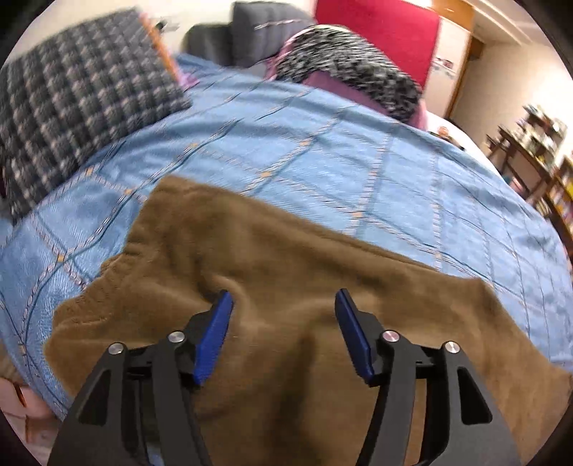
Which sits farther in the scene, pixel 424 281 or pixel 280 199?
pixel 280 199

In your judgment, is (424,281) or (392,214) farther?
(392,214)

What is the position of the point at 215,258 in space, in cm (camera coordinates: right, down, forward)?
(-4.7, 1.4, 14.5)

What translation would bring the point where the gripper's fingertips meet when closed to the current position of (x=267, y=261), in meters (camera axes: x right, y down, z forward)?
(-0.012, -0.018, 0.026)

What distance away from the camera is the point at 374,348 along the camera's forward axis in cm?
6.9

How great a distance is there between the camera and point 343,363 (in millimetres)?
116

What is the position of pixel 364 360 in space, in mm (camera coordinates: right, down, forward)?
(28, 44, 67)

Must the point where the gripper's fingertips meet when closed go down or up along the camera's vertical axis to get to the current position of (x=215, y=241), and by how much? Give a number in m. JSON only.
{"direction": "up", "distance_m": 0.032}

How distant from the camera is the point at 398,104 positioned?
71.6cm

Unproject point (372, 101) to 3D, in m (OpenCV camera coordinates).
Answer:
(0.363, -0.561, 0.733)

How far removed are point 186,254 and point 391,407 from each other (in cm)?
14.6

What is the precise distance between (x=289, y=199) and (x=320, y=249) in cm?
10.1

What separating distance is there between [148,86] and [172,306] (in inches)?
16.74

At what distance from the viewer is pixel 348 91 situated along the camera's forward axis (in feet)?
2.417

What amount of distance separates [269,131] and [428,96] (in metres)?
3.513

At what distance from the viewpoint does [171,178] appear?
0.179m

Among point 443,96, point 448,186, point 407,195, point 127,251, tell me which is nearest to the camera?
point 127,251

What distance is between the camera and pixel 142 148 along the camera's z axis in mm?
281

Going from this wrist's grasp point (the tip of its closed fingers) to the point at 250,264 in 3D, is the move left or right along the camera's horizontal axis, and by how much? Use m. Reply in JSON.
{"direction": "left", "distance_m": 0.023}

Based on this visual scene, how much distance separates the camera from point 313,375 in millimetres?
111

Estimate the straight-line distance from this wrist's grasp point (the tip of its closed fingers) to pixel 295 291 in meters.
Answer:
0.025

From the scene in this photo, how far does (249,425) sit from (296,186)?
0.840ft

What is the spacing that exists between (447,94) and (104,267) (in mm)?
4147

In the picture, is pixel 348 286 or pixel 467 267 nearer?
pixel 348 286

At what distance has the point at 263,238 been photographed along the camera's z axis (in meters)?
0.162

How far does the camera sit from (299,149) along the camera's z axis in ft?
1.112

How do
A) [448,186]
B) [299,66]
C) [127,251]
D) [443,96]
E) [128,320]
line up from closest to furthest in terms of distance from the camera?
[128,320]
[127,251]
[448,186]
[299,66]
[443,96]
